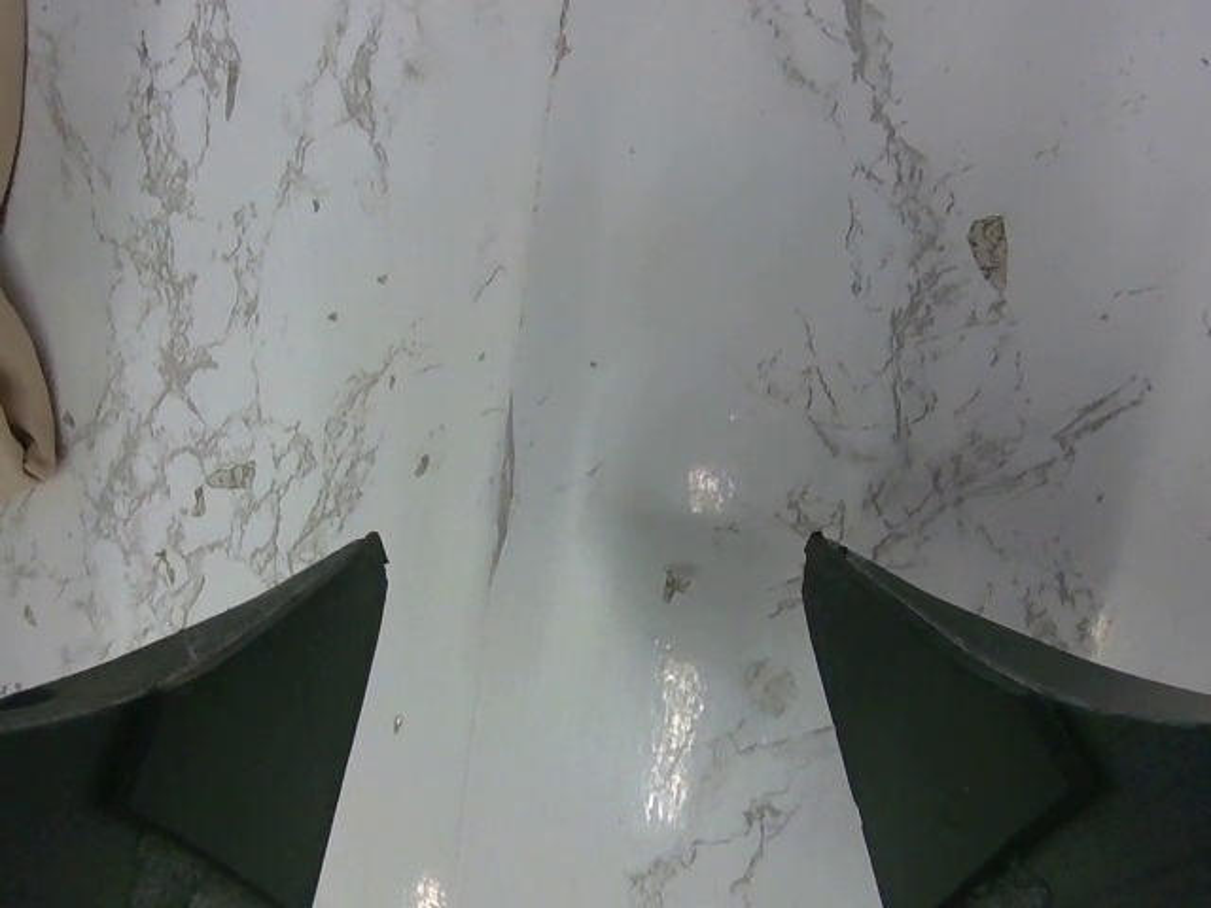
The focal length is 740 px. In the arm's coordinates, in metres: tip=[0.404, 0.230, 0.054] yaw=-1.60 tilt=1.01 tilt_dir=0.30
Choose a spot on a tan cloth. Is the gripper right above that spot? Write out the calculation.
Tan cloth: at (27, 426)
Spot straight below the gripper: (665, 547)
Offset right in the picture ≈ -0.277 m
Offset up in the picture ≈ 0.045 m
Picture right, in the arm's axes = (cos(yaw), sin(yaw)) = (cos(-1.60), sin(-1.60)) = (-0.029, -1.000)
Picture up, in the arm's axes = (-sin(yaw), cos(yaw)) = (1.000, -0.029)
Move = offset right · picture right + offset up · picture up = -0.277 · (-0.029, -1.000) + 0.045 · (1.000, -0.029) = (0.053, 0.276) m
New position = tip + move = (0.404, 0.230) + (0.053, 0.276) = (0.457, 0.506) m
Distance to move = √(0.053² + 0.276²) = 0.281 m
Lined up (within 0.02 m)? 0.281 ≥ 0.02, so no
